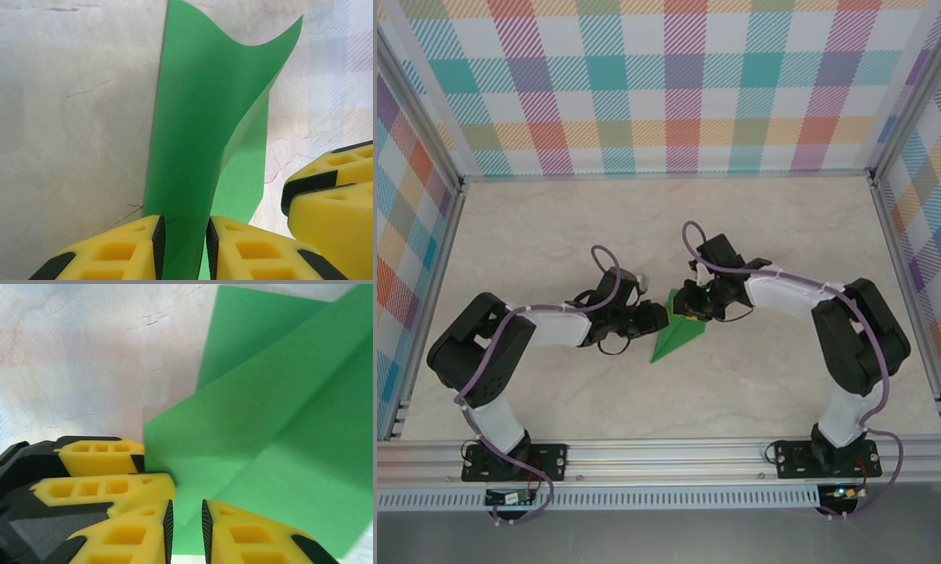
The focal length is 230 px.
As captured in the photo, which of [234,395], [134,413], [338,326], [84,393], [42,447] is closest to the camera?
[338,326]

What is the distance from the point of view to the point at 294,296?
0.092 meters

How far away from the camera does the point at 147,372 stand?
150 mm

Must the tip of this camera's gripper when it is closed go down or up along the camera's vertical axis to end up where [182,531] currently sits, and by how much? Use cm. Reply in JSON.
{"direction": "down", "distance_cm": 3.8}

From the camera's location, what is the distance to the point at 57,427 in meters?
0.253

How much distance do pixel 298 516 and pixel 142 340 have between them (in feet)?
0.443

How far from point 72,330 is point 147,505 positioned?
17.0 cm

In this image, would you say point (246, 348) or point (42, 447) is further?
point (42, 447)

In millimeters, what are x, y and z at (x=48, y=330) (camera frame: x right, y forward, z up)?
(-126, 211, 88)

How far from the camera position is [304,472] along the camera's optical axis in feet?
0.354

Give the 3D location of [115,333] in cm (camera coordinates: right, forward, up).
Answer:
(-4.8, 15.9, 6.3)

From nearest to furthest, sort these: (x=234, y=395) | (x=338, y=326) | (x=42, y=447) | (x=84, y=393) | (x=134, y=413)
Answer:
(x=338, y=326), (x=234, y=395), (x=42, y=447), (x=134, y=413), (x=84, y=393)

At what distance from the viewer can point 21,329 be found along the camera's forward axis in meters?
0.241

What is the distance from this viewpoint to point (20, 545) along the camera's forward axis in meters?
0.094

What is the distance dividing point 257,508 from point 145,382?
0.342ft

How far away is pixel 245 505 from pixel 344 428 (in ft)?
0.220

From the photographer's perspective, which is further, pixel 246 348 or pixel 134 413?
pixel 134 413

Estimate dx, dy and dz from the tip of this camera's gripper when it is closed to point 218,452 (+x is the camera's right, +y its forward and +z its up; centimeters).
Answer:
(1.6, 2.6, 2.1)

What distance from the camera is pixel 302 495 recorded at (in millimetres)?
111

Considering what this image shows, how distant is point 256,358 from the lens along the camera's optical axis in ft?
0.324

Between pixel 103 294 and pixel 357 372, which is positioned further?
pixel 103 294

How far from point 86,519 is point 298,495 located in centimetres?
9.8

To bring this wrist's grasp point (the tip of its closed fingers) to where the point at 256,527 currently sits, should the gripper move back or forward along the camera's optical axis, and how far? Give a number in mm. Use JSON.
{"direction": "back", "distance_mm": 23}

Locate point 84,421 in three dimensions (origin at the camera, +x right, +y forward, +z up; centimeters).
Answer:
(-9.3, 21.4, 0.3)

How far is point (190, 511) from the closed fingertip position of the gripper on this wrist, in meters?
0.052

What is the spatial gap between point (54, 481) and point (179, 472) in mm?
63

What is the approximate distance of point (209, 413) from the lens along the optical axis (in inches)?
4.44
